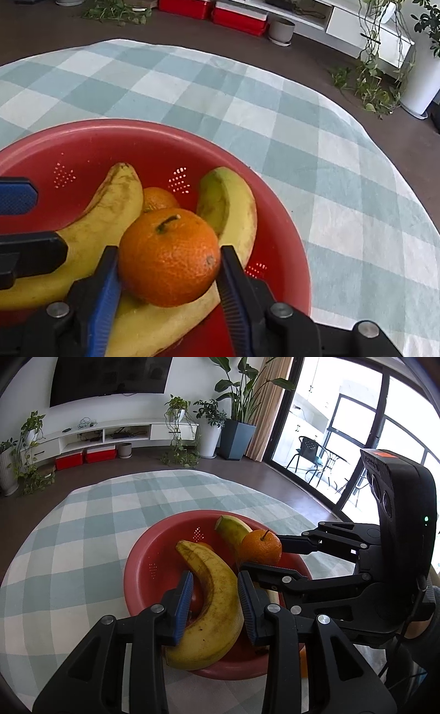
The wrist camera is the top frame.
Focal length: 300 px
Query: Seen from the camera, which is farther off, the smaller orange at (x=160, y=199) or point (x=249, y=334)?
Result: the smaller orange at (x=160, y=199)
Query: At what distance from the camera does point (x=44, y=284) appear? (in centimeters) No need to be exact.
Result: 10 cm
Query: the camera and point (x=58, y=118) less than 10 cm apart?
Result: no
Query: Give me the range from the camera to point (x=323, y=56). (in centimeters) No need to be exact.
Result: 183 cm
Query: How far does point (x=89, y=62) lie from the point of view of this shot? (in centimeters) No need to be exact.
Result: 33 cm
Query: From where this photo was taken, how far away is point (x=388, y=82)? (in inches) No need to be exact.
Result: 67 in
